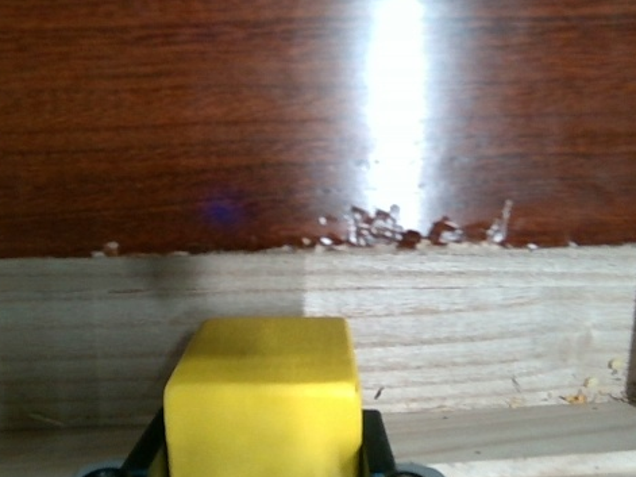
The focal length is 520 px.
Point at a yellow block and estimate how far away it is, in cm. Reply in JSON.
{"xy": [263, 391], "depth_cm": 13.0}
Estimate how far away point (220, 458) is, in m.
0.13
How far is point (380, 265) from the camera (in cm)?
21.2
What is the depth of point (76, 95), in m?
0.11
